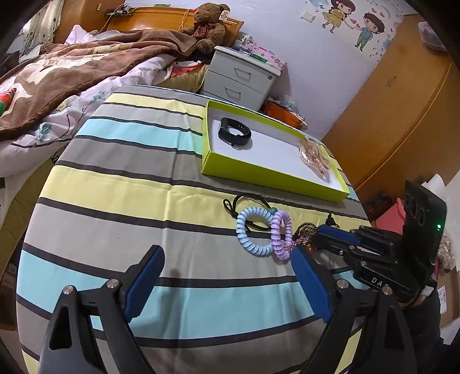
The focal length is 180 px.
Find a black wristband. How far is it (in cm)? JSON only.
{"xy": [238, 139], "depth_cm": 25.6}
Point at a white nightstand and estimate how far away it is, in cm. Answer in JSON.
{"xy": [237, 78], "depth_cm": 85.4}
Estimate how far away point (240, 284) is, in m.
0.147
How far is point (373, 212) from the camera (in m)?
0.731
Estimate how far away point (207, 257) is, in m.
0.152
